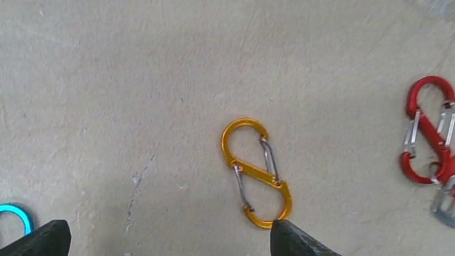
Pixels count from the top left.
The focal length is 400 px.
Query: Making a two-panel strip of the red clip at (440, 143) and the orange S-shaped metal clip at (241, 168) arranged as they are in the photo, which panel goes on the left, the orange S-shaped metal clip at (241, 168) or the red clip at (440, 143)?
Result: the orange S-shaped metal clip
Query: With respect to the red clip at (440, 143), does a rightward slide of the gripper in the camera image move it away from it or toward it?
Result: toward it
